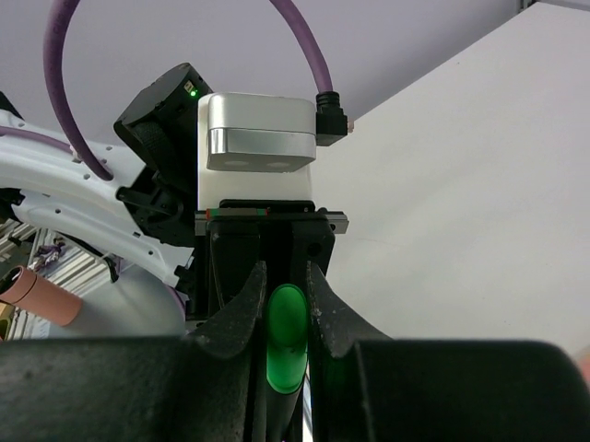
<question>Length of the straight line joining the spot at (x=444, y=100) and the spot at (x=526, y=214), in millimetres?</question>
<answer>approx. 277mm</answer>
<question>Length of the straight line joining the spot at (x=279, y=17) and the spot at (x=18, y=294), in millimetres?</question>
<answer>approx. 671mm</answer>
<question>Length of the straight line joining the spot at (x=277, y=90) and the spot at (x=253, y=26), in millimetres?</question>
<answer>approx. 121mm</answer>
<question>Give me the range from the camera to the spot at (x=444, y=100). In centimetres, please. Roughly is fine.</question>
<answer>approx. 63cm</answer>
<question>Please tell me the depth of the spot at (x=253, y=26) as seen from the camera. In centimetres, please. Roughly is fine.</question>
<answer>approx. 60cm</answer>
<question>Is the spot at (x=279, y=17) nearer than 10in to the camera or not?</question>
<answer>no</answer>
